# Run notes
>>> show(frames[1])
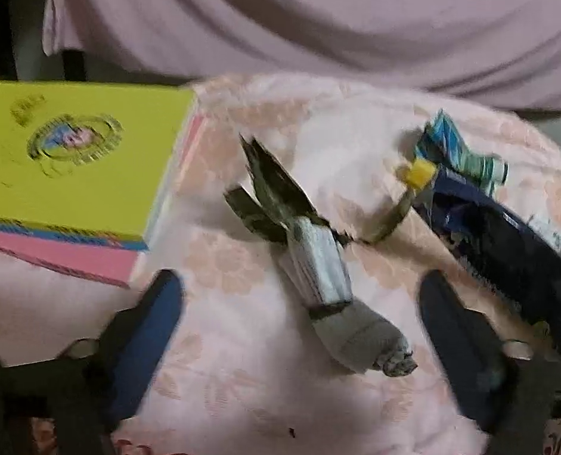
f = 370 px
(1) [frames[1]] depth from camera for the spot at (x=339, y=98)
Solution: 23.3 cm
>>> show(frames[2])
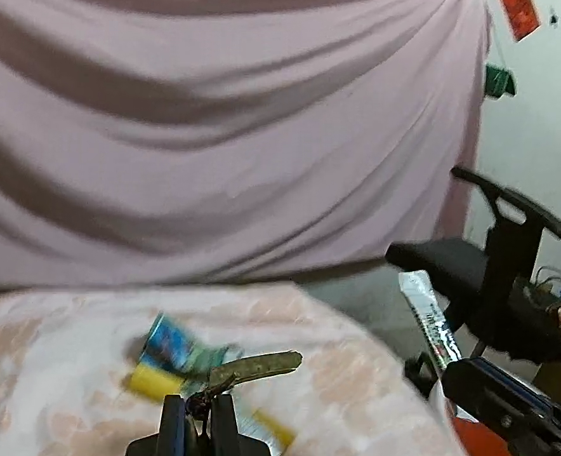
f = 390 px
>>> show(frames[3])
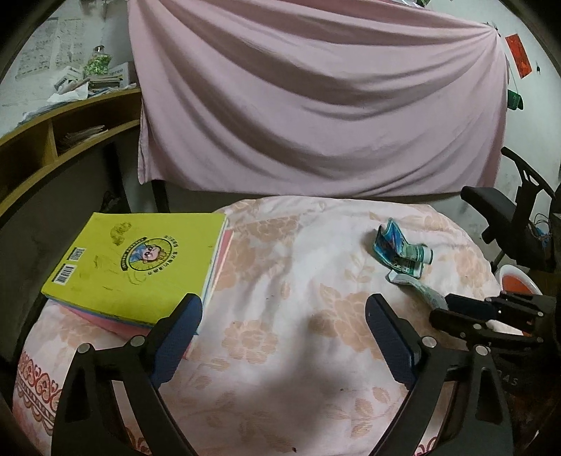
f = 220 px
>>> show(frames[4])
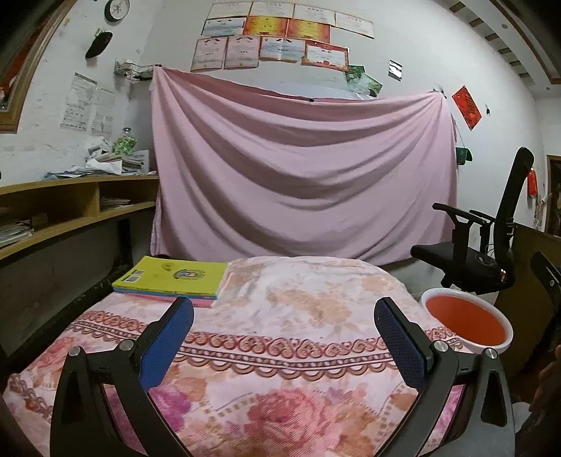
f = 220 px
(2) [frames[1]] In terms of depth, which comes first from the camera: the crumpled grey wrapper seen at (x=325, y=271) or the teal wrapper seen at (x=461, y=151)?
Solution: The crumpled grey wrapper
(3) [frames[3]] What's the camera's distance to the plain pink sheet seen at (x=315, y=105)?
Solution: 69.6 cm
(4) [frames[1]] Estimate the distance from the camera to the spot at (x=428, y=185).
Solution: 15.1 cm
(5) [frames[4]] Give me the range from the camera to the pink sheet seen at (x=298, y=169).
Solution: 101.6 cm
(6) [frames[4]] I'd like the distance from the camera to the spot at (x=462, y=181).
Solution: 111.2 cm
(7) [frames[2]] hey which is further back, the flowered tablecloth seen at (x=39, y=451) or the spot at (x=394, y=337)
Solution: The spot at (x=394, y=337)
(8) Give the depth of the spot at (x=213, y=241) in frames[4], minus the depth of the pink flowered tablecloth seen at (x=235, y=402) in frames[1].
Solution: 92.7 cm
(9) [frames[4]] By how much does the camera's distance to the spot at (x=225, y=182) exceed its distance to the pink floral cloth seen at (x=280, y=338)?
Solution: 75.4 cm
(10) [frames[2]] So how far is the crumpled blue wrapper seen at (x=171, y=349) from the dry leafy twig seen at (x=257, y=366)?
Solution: 10.3 cm
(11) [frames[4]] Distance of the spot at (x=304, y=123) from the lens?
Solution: 98.3 cm
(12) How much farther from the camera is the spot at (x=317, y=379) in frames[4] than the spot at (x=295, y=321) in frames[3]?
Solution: 4.2 cm
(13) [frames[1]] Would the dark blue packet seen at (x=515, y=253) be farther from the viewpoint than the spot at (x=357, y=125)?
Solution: No
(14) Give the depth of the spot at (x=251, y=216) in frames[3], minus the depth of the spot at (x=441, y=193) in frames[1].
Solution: 8.2 cm
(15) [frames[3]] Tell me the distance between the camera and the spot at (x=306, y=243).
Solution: 18.6 cm
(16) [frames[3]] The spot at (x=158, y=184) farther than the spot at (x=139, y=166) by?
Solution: 19.5 cm
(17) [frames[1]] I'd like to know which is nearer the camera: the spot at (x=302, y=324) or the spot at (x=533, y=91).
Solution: The spot at (x=302, y=324)
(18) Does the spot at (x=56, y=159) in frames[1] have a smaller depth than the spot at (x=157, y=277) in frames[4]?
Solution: Yes
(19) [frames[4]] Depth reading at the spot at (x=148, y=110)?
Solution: 91.8 cm
